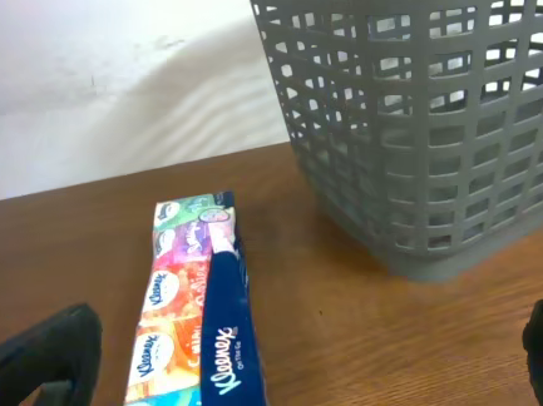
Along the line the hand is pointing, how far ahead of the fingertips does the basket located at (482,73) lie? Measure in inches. 6.5 in
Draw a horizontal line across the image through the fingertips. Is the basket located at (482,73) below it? no
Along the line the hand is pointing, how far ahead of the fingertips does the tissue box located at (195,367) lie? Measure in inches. 3.5 in
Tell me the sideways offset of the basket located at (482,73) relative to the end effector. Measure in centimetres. 8.8 cm right
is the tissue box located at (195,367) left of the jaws yes
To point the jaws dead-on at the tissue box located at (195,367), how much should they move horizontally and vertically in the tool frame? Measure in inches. 3.0 in left / 4.9 in down
